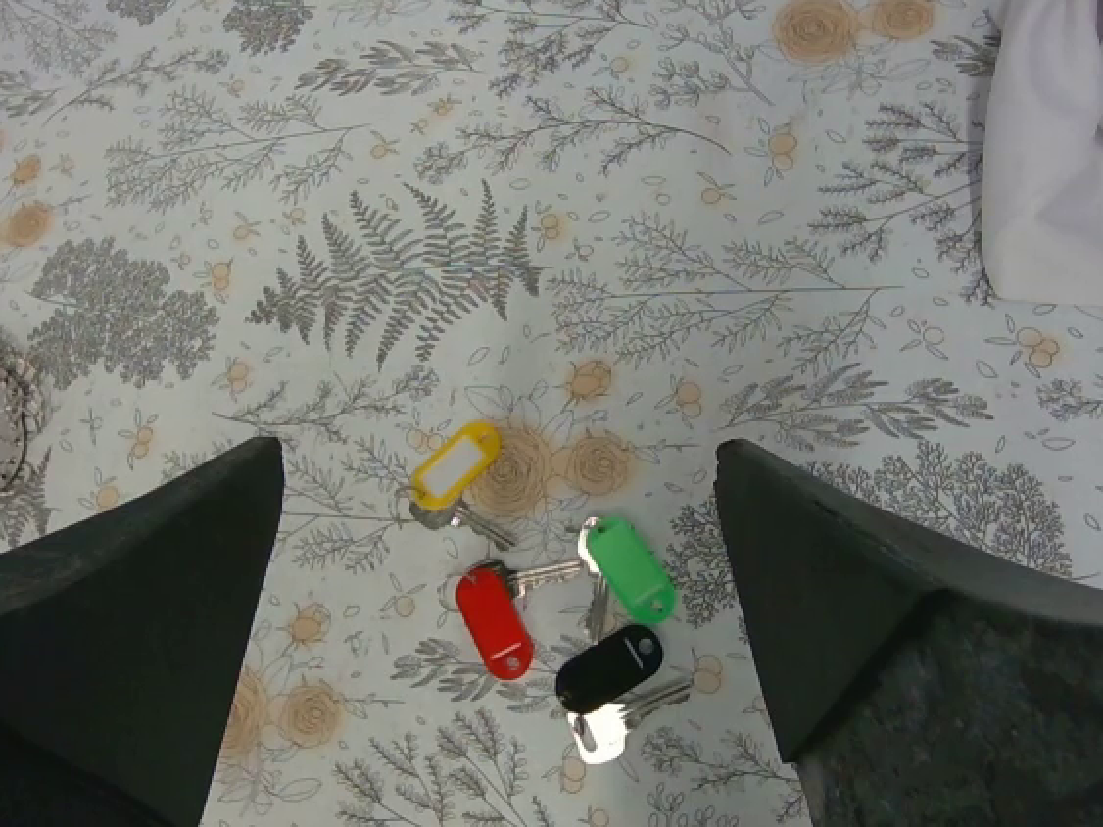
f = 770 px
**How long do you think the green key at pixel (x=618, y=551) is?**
About 4.7 centimetres.

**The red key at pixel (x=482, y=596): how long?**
About 4.8 centimetres.

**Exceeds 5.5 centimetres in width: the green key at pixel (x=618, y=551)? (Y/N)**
N.

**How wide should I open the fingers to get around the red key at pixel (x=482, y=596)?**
About 2.3 centimetres.

